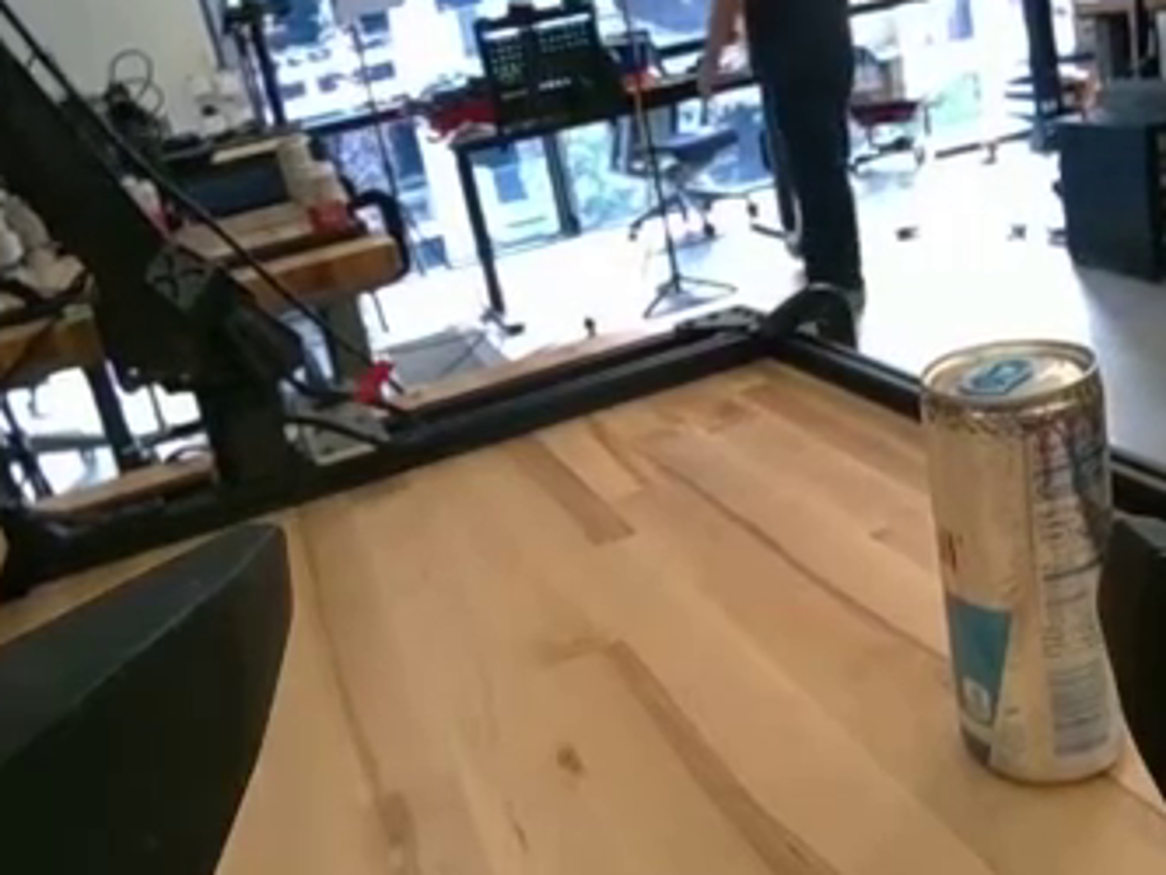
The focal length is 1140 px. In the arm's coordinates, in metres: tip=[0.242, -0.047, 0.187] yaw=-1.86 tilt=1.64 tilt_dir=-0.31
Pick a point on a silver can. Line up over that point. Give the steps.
Silver can: pixel (1013, 393)
Going straight down, the gripper lands: below the picture
Gap right in the picture: about 0.095 m
Gap up in the picture: about 0.212 m
Picture right, in the arm's axes = (cos(yaw), sin(yaw)) = (cos(-1.86), sin(-1.86)) = (-0.285, -0.958)
Picture up, in the arm's axes = (-sin(yaw), cos(yaw)) = (0.958, -0.285)
Move = gap right * picture right + gap up * picture up = 0.095 * (-0.285, -0.958) + 0.212 * (0.958, -0.285) = (0.176, -0.151) m
New position = tip + move = (0.242, -0.047) + (0.176, -0.151) = (0.418, -0.198) m
Length of the move = sqrt(0.176^2 + (-0.151)^2) = 0.232 m
Lined up before moving (within 0.02 m)? 0.232 >= 0.02, so no
